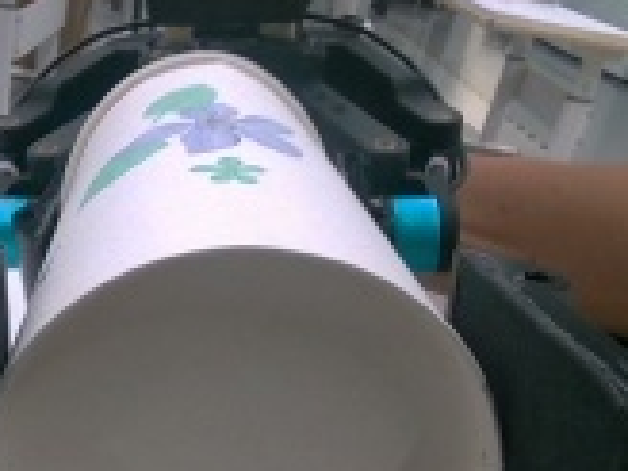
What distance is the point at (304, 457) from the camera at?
Estimated at 8.2 cm.
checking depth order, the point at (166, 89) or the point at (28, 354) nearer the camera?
The closer one is the point at (28, 354).
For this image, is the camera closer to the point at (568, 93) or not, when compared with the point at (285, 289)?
no
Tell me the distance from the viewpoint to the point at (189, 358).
I'd say 7.8 cm.
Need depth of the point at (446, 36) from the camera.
The point at (446, 36) sits about 439.8 cm away.
